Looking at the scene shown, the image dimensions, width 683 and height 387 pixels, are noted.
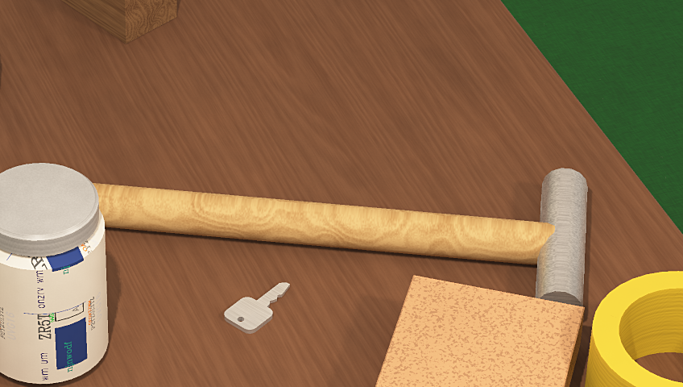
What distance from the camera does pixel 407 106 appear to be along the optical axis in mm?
1654

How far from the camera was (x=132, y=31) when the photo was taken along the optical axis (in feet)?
5.550

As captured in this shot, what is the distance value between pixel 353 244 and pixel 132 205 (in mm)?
130

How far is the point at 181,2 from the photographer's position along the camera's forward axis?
173.2 centimetres

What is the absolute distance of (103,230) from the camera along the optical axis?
1417 mm

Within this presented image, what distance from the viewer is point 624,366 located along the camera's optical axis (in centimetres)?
140.9

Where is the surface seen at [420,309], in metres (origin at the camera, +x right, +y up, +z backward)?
(0.044, -0.064, -1.465)

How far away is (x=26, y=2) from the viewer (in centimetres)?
172.5

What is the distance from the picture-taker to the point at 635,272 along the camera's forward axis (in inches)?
60.63

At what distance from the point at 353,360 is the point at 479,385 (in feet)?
0.288

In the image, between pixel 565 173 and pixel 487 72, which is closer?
pixel 565 173

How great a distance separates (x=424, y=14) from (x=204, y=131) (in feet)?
0.617

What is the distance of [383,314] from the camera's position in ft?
4.938

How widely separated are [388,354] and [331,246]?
0.123m

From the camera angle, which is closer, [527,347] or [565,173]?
[527,347]

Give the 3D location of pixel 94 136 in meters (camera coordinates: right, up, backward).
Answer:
(-0.151, 0.035, -1.621)

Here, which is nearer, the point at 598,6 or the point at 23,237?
the point at 23,237
